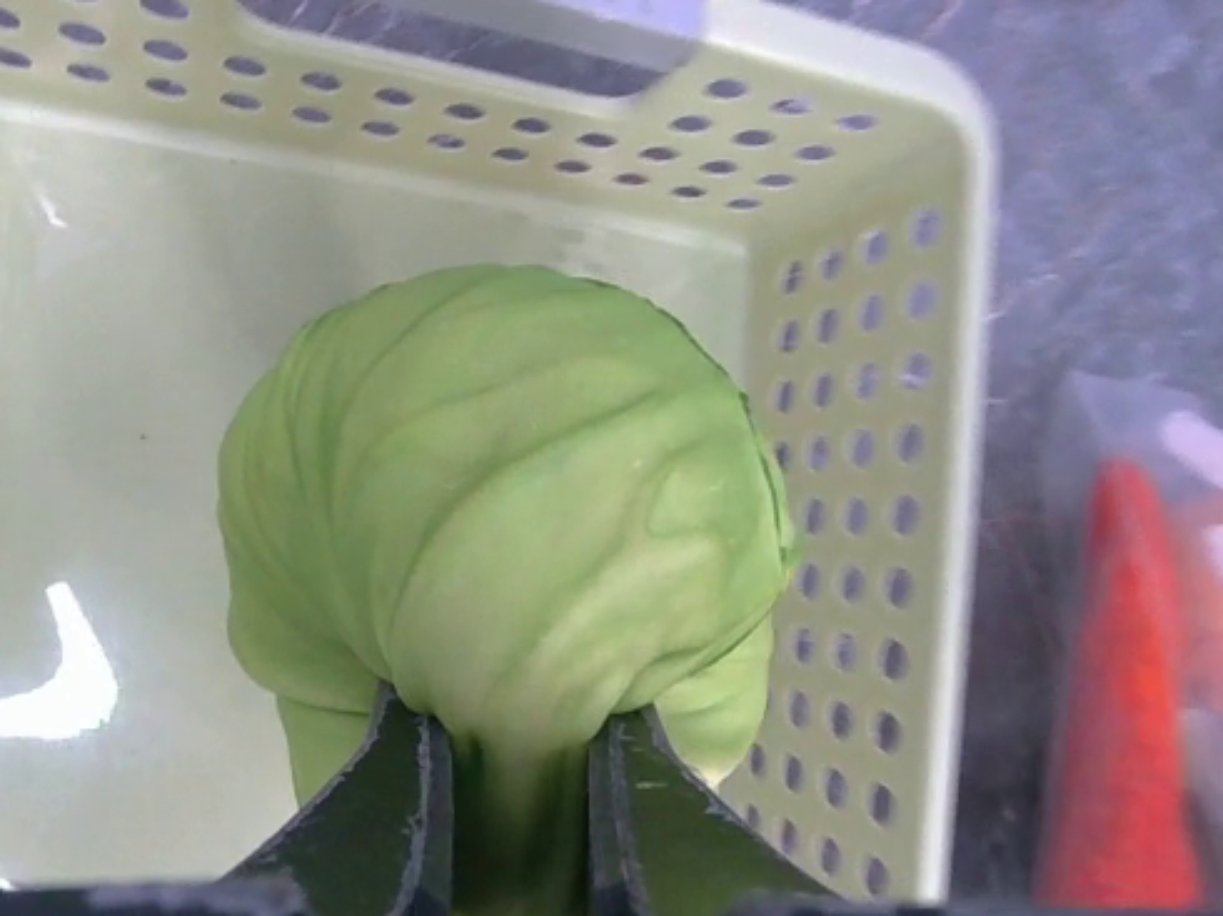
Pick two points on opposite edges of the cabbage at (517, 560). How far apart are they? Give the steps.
Physical size ≈ 7.7 cm
Edge pixels: (294, 778), (717, 367)
Apparent size = √((717 - 294)² + (778 - 367)²) = 590 px
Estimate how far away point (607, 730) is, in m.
0.112
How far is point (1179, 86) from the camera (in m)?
0.334
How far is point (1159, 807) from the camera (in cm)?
25.8
